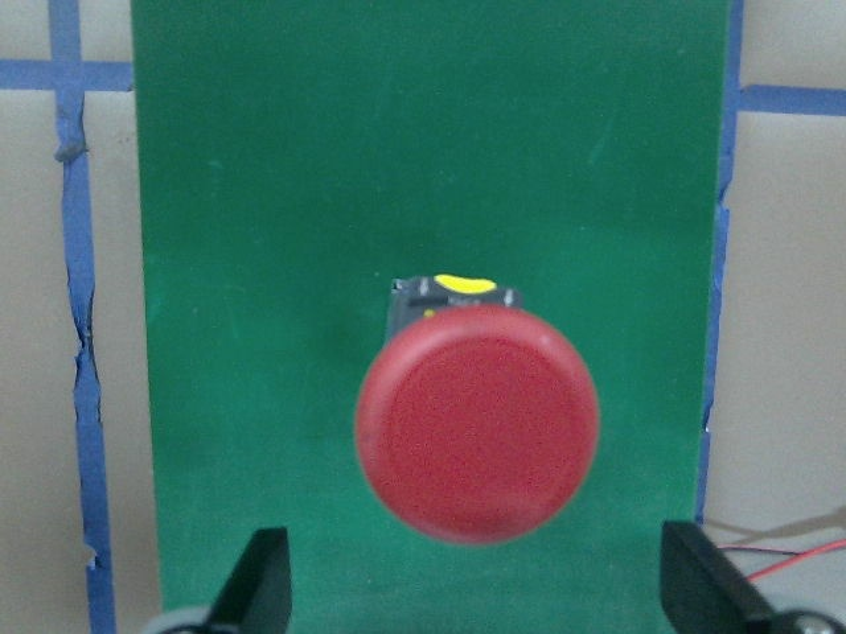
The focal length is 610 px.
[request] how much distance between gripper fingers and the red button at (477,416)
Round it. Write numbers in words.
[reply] four centimetres
